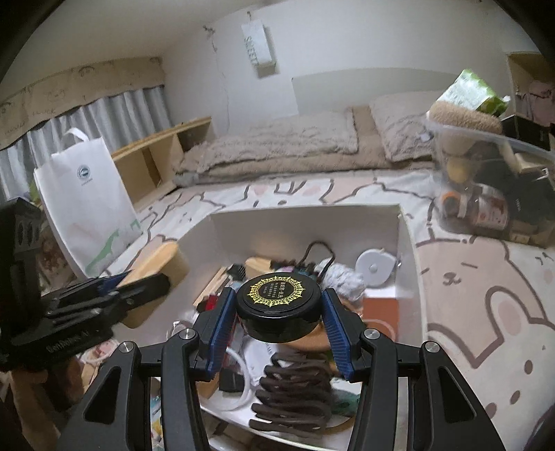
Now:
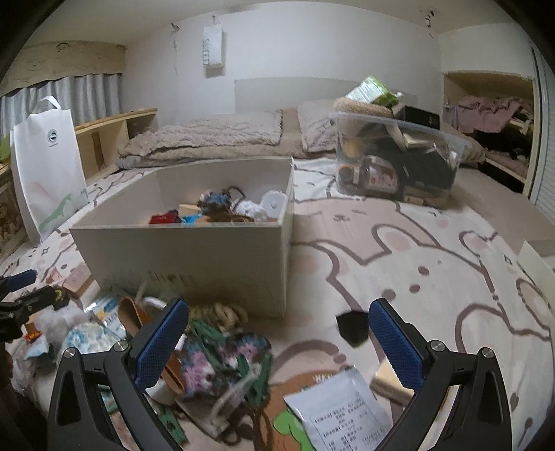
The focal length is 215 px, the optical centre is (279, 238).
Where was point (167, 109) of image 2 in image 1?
[221, 116]
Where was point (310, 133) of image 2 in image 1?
[391, 137]
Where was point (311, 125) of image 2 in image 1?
[390, 127]
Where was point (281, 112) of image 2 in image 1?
[352, 111]
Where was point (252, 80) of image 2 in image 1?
[311, 76]
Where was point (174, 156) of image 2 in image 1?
[237, 172]
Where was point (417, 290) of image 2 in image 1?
[516, 400]
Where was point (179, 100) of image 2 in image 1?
[233, 105]
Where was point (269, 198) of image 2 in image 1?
[367, 260]
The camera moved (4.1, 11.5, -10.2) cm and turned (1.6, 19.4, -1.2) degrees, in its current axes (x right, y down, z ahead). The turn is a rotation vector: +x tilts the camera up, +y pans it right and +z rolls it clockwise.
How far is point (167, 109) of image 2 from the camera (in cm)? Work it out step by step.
In image 1: (221, 116)
Lens distortion: too large to triangulate
Depth by eye ≈ 107.7 cm
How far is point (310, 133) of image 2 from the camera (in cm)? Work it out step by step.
In image 1: (391, 137)
Lens distortion: too large to triangulate
Depth by eye ≈ 82.5 cm
